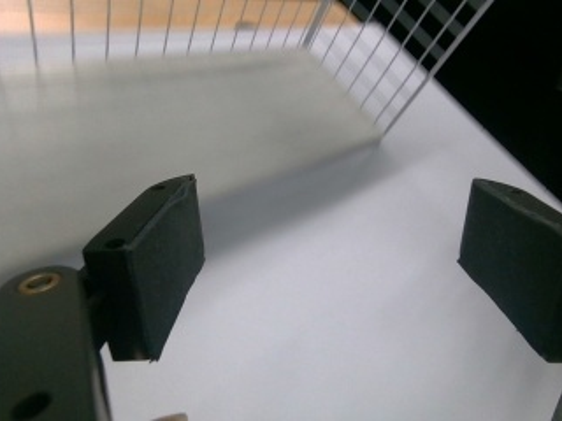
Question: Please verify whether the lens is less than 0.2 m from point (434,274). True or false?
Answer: False.

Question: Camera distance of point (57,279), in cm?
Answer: 7.0 cm.

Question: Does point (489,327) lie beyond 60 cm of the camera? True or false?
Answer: False.

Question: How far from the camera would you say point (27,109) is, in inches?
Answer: 10.8 in.

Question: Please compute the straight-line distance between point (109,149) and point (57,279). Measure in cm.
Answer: 23.0 cm.

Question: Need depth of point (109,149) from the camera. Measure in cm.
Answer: 27.8 cm.

